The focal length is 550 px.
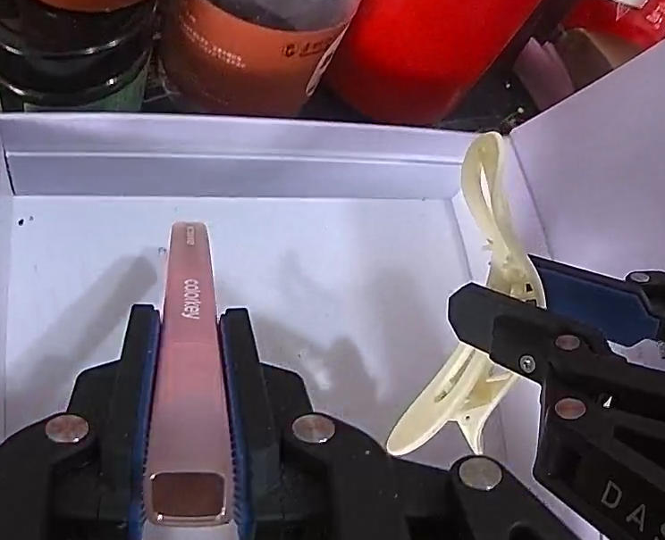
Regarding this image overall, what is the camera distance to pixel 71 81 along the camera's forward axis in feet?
0.55

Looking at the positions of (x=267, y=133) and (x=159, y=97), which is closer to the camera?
(x=267, y=133)

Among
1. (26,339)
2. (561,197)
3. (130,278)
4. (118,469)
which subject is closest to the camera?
(118,469)

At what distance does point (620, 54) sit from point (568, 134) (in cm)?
12.6

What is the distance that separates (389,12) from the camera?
226 millimetres

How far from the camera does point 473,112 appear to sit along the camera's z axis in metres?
0.33

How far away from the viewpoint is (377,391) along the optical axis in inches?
9.21

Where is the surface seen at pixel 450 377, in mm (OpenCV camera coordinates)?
(41, 36, 181)

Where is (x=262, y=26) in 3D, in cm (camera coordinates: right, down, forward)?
(-2.4, -9.1, 19.0)

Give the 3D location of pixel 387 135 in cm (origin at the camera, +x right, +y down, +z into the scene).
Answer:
(2.4, -5.4, 21.9)

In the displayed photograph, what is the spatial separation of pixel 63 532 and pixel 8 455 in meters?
0.01

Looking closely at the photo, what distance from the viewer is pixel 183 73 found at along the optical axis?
22.4 centimetres

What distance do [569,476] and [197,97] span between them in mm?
211

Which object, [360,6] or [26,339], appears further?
[360,6]

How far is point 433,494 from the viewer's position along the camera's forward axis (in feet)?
0.26

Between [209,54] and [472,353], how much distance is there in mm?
152

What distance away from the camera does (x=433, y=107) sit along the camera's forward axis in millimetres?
284

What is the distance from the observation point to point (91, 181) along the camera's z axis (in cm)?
20.2

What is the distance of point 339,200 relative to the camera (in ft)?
0.85

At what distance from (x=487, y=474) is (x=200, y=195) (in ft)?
0.61

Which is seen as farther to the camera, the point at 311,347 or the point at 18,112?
the point at 311,347

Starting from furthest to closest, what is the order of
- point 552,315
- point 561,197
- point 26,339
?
point 561,197, point 26,339, point 552,315

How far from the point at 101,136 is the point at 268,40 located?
2.91 inches
